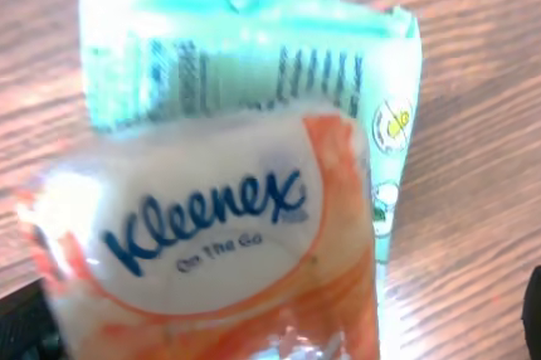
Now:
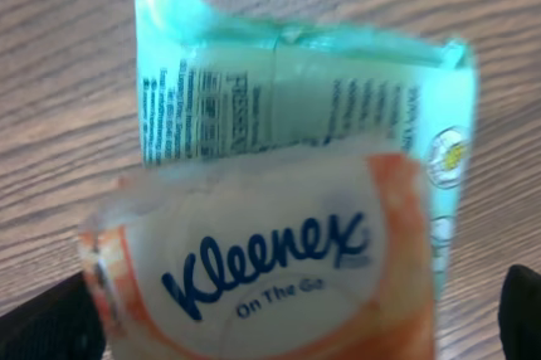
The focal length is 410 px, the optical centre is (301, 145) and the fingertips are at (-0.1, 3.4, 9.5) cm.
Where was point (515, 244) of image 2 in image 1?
[470, 218]
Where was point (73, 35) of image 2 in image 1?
[27, 9]
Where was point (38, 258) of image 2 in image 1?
out of view
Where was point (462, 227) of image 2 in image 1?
[420, 202]
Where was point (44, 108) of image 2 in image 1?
out of view
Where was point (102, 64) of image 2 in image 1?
[58, 40]
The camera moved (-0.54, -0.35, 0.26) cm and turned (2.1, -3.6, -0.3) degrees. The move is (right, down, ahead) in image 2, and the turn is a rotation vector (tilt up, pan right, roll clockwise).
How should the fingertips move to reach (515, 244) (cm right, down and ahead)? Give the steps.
Match in image 1: (470, 218)
Lens distortion: small
Without the rotation = (470, 218) rotated by (-2.1, 3.6, 0.3) degrees = (502, 237)
Parallax in x = 502 - 515 = -13 px
Pixels from centre = 502 - 301 = 201 px
Depth = (focal length * move right - pixels from centre * move ahead) / parallax = (410 * (-0.54) - 201 * 0.26) / (-13) = (-221.4 - 52.26) / (-13) = -273.66 / (-13) = 21.1 cm
Right of the camera = (x - centre x) * depth / focal length = (515 - 301) * 21.1 / 410 = 11.0 cm
Down from the camera = (y - centre y) * depth / focal length = (244 - 145) * 21.1 / 410 = 5.1 cm
From the fingertips = (right, down, depth) - fingertips = (11.0, 5.1, 21.1) - (-0.1, 3.4, 9.5) = (11.1, 1.7, 11.6) cm
Between the fingers? no
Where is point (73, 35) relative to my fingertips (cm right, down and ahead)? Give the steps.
Match in image 1: (27, 9)
Lens distortion: small
Without the rotation = (27, 9) rotated by (-2.1, 3.6, 0.3) degrees = (66, 29)
Parallax in x = 66 - 73 = -7 px, too small to triangulate
Depth by eye: about 17.5 cm
Right of the camera = (x - centre x) * depth / focal length = (73 - 301) * 17.5 / 410 = -9.7 cm
Down from the camera = (y - centre y) * depth / focal length = (35 - 145) * 17.5 / 410 = -4.7 cm
From the fingertips = (right, down, depth) - fingertips = (-9.7, -4.7, 17.5) - (-0.1, 3.4, 9.5) = (-9.6, -8.1, 8.0) cm
Between the fingers? no
